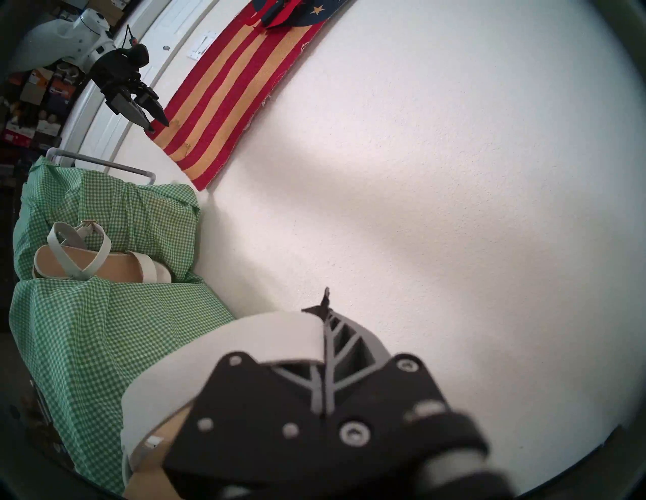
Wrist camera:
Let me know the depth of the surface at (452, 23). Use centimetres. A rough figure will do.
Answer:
Approximately 39 cm
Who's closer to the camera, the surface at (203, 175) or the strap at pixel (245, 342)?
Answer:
The strap at pixel (245, 342)
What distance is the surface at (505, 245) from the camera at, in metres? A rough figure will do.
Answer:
Approximately 0.34 m
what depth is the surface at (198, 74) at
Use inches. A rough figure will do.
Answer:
Approximately 25 in
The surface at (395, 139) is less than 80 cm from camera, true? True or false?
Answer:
True
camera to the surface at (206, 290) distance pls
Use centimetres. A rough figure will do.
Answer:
Approximately 51 cm
